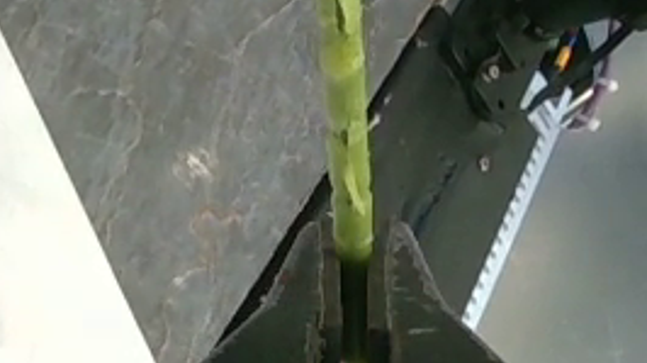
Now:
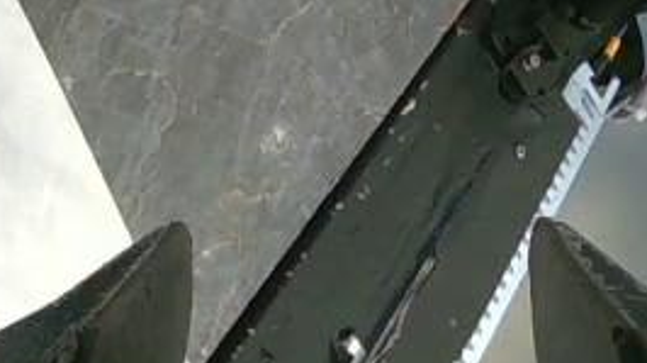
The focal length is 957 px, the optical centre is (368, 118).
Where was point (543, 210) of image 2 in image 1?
[507, 223]
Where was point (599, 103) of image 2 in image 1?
[554, 113]
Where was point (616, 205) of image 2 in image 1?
[575, 215]
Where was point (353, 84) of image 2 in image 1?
[318, 99]
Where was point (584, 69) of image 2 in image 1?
[538, 79]
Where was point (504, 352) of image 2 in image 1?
out of view
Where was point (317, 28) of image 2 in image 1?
[280, 41]
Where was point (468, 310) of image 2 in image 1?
hidden
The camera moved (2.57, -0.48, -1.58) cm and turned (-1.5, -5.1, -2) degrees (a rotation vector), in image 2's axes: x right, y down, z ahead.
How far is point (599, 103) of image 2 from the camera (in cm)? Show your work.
Same point in image 1: (554, 113)
Lens distortion: small
Without the rotation = (554, 113) rotated by (1.5, 5.1, 2) degrees = (645, 96)
Shift in x = 645 - 599 = 46 px
Pixels from centre = 645 - 368 = 277 px
Depth = (focal length * move right - pixels from centre * move ahead) / shift = (957 * 2.57 - 277 * (-1.58)) / 46 = (2459.49 - (-437.66)) / 46 = 2897.15 / 46 = 63.0 cm
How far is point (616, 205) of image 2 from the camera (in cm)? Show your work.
Same point in image 1: (575, 215)
Lens distortion: small
Without the rotation = (575, 215) rotated by (1.5, 5.1, 2) degrees = (662, 201)
Shift in x = 662 - 616 = 46 px
Pixels from centre = 662 - 368 = 294 px
Depth = (focal length * move right - pixels from centre * move ahead) / shift = (957 * 2.57 - 294 * (-1.58)) / 46 = (2459.49 - (-464.52)) / 46 = 2924.01 / 46 = 63.6 cm
